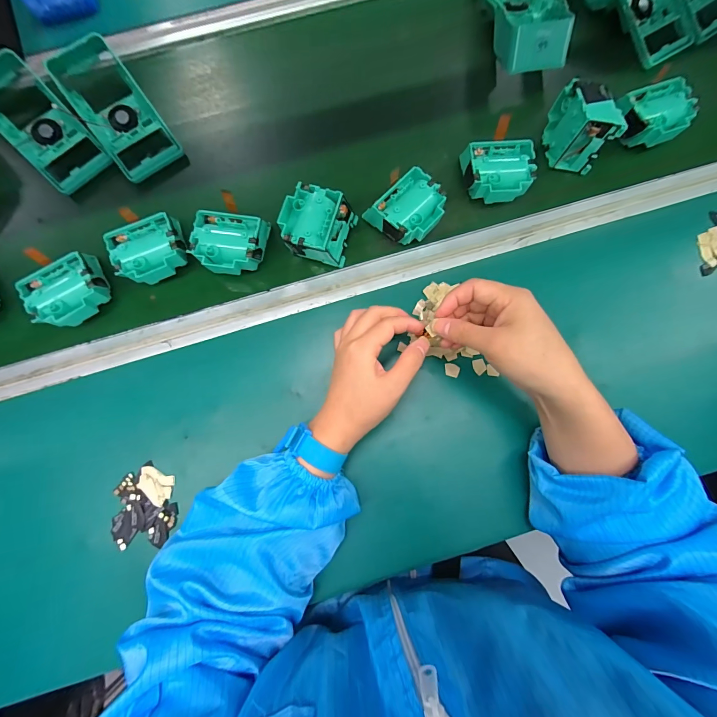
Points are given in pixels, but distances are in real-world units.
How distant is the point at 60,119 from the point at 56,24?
201mm

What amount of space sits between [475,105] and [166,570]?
2.103 ft

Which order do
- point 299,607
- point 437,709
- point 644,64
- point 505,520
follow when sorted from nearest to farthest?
1. point 437,709
2. point 299,607
3. point 505,520
4. point 644,64

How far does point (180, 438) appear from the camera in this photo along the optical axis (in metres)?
0.37

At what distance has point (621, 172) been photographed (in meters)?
0.43

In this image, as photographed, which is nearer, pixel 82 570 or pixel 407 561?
pixel 407 561

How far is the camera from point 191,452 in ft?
1.18

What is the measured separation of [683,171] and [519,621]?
0.54m

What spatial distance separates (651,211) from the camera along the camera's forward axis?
0.41m

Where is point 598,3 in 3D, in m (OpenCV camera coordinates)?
(0.330, -0.488, 0.456)

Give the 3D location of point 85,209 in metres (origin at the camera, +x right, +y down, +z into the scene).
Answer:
(-0.361, -0.197, 0.438)

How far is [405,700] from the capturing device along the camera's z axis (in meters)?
0.19

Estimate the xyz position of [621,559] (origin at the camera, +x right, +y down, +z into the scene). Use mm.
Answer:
(232, 178, 293)

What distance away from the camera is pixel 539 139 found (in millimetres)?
433

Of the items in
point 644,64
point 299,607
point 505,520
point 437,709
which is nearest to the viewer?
point 437,709

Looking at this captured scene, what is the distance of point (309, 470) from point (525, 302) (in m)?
0.24

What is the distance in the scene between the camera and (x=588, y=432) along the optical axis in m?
0.28

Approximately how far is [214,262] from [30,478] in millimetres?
366

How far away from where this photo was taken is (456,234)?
41.0 centimetres

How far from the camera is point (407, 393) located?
38.0 cm

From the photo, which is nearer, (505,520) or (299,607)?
(299,607)

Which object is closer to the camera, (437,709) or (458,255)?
(437,709)

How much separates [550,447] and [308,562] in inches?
9.89
